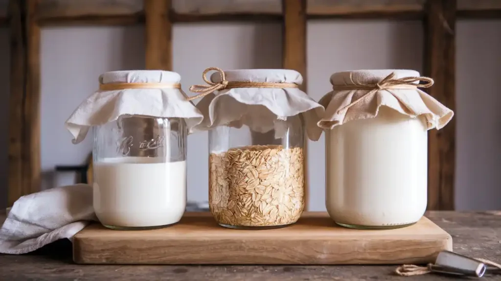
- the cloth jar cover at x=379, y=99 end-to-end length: 135 mm.
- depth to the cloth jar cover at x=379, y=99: 711 mm.
